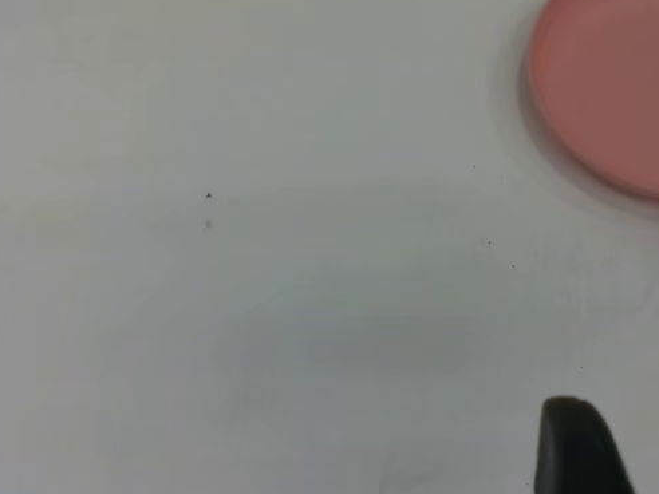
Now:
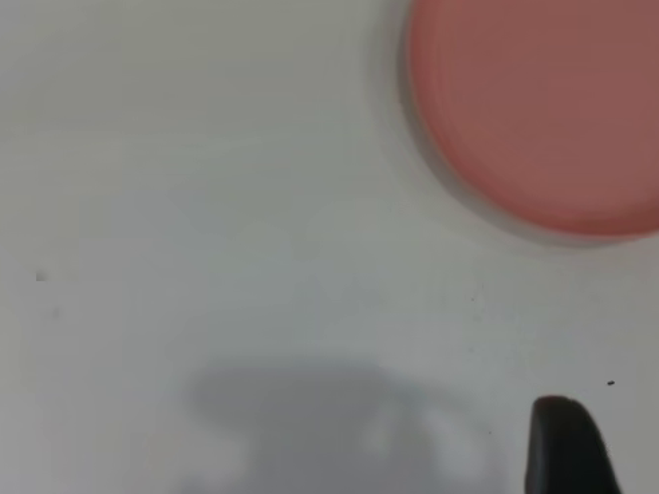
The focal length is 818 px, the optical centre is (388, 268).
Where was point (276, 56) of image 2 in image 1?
[407, 69]
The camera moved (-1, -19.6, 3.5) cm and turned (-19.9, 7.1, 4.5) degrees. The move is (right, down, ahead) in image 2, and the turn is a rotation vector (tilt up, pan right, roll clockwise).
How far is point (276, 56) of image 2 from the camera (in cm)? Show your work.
Match in image 1: (407, 69)
Lens distortion: small
Without the rotation = (407, 69) rotated by (19.9, -7.1, -4.5) degrees = (268, -274)
Shift in y = -274 - 56 = -330 px
Pixels from centre = -274 - 268 = -542 px
Depth = (focal length · move down - pixels from centre · move ahead) / shift = (818 · (-19.6) - (-542) · 3.5) / (-330) = (-16032.8 - (-1897)) / (-330) = -14135.8 / (-330) = 42.8 cm
